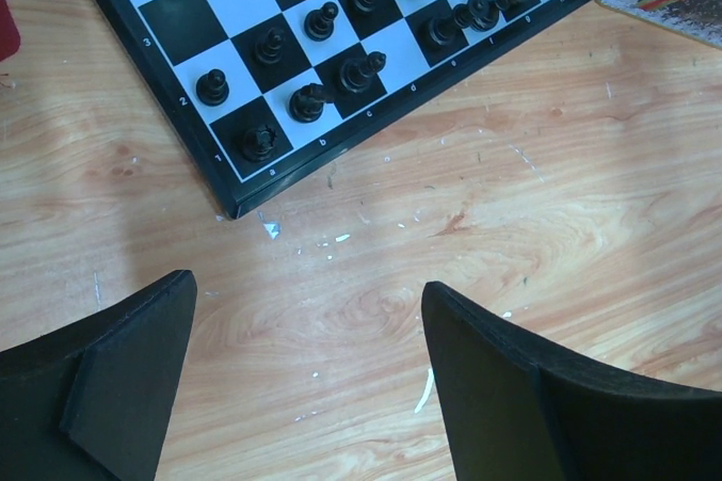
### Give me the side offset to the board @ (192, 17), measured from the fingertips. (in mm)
My estimate is 59 millimeters to the left.

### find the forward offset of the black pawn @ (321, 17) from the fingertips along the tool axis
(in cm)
14.8 centimeters forward.

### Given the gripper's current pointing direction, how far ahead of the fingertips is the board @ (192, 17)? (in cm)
14.0 centimeters or so.

